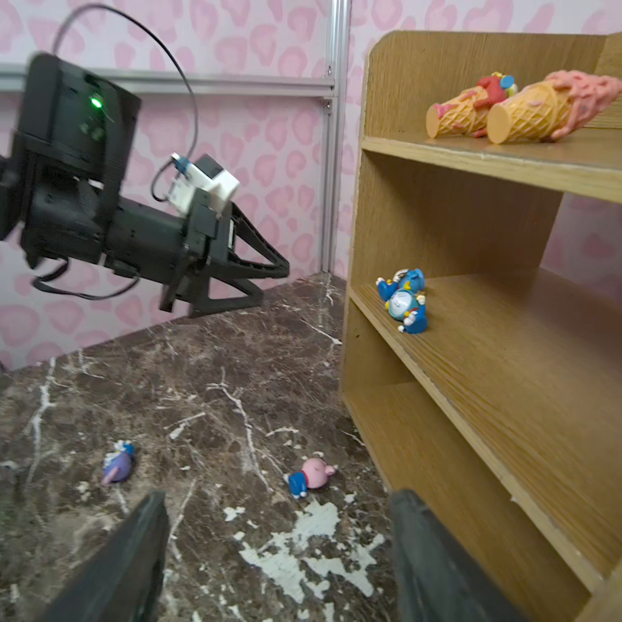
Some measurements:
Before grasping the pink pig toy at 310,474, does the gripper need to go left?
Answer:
no
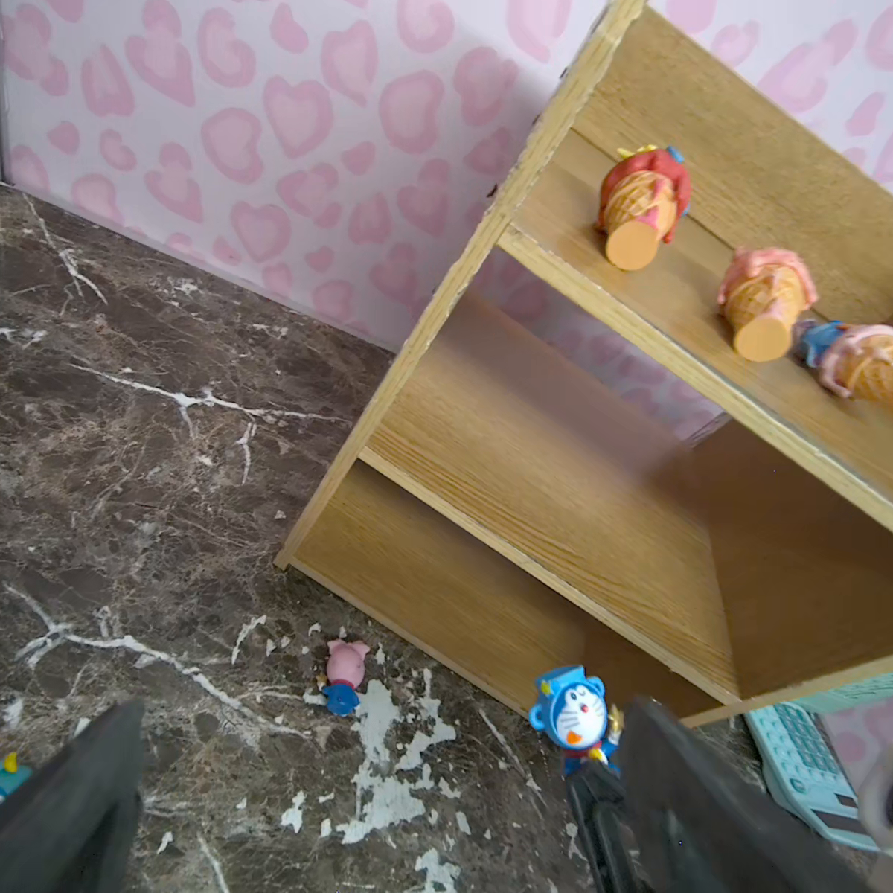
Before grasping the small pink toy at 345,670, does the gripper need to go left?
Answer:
yes
